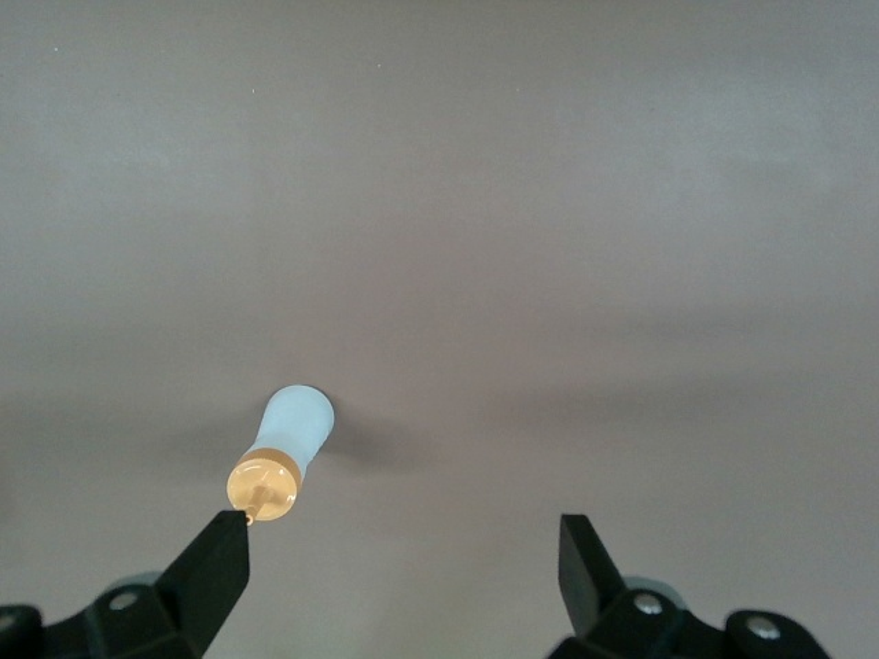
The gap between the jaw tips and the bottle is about 274 mm.
